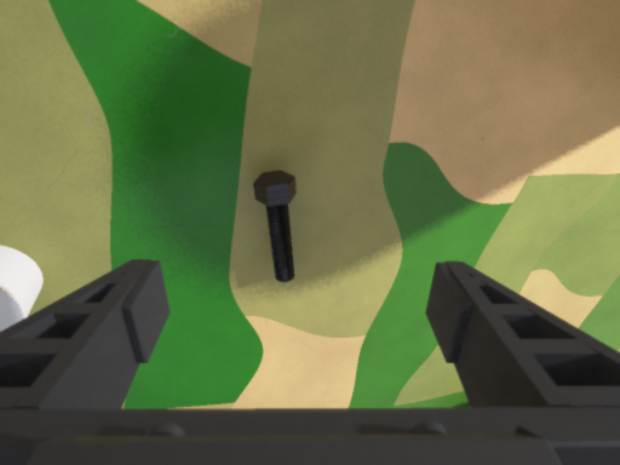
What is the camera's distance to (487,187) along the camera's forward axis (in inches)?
6.35

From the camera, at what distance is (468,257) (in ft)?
0.596

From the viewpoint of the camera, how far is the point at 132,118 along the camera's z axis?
11.4cm

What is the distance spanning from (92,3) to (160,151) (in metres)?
0.041

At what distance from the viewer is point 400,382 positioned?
0.737ft

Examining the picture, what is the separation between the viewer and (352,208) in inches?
5.93

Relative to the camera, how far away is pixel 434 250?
17.4 centimetres

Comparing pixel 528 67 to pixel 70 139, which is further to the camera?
pixel 528 67

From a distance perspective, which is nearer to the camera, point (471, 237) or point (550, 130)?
point (550, 130)

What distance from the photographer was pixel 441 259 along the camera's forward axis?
17.8 cm

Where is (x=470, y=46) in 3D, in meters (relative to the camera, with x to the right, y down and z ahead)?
(0.053, -0.061, 0.127)

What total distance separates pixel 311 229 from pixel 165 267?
0.057m

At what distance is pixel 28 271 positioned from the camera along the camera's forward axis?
12.5cm

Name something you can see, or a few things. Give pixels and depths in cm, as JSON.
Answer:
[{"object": "bolt", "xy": [276, 197], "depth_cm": 12.6}]

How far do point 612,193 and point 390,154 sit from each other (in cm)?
12.1

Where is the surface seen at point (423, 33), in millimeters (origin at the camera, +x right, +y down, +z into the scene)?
(36, -63, 121)

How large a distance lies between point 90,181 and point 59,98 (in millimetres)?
25

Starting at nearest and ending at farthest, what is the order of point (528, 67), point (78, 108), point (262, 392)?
point (78, 108), point (528, 67), point (262, 392)
